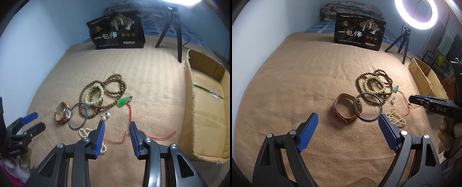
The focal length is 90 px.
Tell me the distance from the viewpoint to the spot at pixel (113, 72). 254 mm.
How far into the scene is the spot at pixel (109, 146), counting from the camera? 151 mm.
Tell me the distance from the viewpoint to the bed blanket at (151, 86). 196 mm.
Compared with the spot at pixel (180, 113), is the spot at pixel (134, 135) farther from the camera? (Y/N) N.
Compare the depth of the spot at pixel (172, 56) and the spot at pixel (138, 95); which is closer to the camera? The spot at pixel (138, 95).
